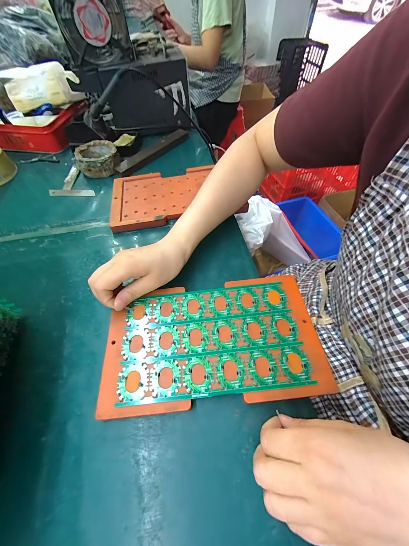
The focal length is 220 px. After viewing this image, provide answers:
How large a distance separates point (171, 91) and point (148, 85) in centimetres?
5.1

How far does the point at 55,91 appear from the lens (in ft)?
1.578

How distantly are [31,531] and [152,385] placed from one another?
140 millimetres

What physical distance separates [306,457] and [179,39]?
5.518 feet

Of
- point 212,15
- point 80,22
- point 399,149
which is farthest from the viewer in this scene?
point 212,15

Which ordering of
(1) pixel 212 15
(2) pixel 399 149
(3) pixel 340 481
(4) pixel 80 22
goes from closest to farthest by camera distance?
(3) pixel 340 481 < (2) pixel 399 149 < (4) pixel 80 22 < (1) pixel 212 15

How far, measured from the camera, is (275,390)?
0.216m

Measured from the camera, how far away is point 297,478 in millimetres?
154

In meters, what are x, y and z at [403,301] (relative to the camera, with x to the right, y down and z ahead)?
(0.157, 0.022, 0.169)

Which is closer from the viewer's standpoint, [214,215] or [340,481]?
[340,481]

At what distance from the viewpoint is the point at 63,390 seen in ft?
0.779

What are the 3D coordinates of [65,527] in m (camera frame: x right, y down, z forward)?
(-0.116, 0.212, 0.180)

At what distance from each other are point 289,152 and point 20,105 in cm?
62.3

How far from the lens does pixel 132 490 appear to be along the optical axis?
0.191 metres

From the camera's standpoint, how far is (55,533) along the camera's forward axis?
0.178 meters

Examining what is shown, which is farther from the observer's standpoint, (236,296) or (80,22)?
(80,22)

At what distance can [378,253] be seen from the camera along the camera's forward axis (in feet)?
0.645

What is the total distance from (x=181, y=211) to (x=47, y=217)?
0.248 metres

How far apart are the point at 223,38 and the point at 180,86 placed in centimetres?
79.8

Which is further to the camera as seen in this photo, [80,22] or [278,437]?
[80,22]

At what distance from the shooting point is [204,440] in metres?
0.209

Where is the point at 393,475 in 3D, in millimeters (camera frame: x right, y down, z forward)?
(119, 127, 136)

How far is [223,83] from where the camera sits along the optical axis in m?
1.091
